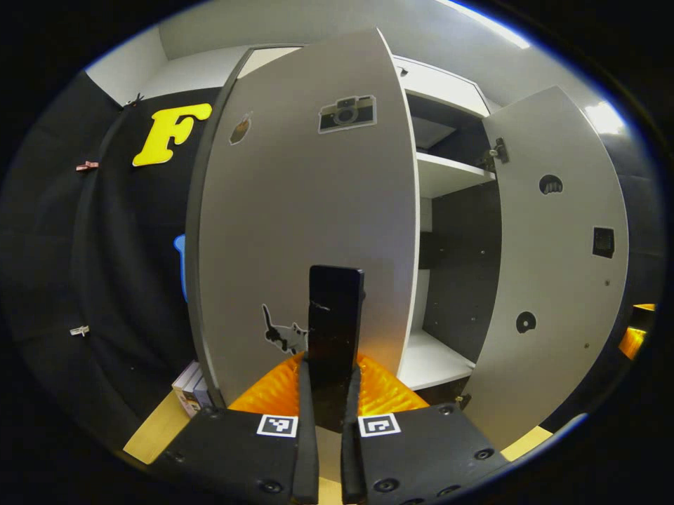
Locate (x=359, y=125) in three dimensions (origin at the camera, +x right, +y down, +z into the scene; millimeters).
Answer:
(19, -113, 151)

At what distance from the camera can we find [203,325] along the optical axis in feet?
0.82

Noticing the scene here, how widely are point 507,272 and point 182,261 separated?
0.86m

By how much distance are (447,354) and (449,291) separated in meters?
0.18

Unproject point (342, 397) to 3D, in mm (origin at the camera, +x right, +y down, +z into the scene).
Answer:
(4, 93, 102)

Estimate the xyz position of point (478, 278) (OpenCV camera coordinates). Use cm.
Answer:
(30.5, 6.1, 41.2)

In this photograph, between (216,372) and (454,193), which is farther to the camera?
(454,193)

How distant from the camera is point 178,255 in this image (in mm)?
601

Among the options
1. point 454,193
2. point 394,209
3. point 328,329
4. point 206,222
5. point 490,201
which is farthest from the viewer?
point 454,193

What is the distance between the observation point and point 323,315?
10.9 centimetres

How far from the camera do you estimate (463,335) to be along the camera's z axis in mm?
432

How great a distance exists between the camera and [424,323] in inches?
24.49

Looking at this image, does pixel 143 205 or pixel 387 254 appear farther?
pixel 143 205

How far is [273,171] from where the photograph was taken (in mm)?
187

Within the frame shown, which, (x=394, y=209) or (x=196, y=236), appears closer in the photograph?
(x=394, y=209)

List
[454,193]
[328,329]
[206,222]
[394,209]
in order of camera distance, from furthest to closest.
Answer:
[454,193] → [206,222] → [394,209] → [328,329]

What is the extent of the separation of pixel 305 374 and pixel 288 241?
114 mm

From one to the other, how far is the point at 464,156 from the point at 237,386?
671 millimetres

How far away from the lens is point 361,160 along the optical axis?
5.89 inches

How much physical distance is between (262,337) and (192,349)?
705 millimetres

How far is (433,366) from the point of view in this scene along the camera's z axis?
397 mm

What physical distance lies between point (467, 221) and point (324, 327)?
1.586 feet

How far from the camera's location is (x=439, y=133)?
473 millimetres
